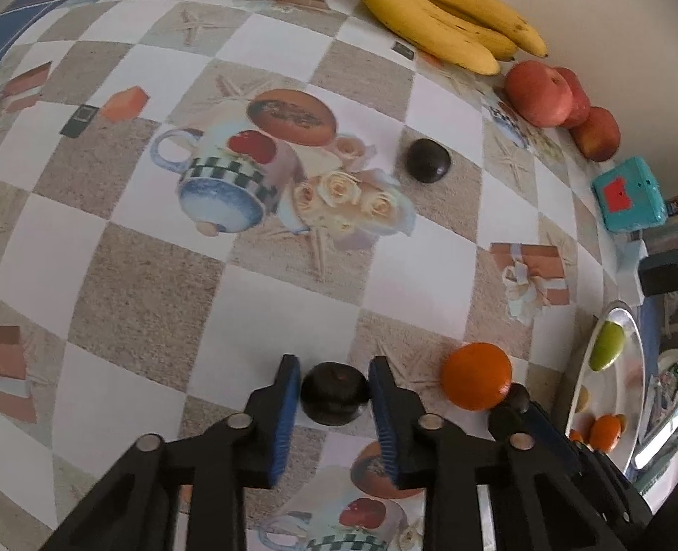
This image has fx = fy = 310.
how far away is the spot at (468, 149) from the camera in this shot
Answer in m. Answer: 0.192 m
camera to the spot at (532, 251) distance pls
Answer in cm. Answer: 19.6 cm
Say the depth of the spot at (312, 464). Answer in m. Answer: 0.122 m
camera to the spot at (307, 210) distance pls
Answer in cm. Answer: 14.7 cm
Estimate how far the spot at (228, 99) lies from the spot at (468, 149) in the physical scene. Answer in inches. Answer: 6.4 in
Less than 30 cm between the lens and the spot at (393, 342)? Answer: yes
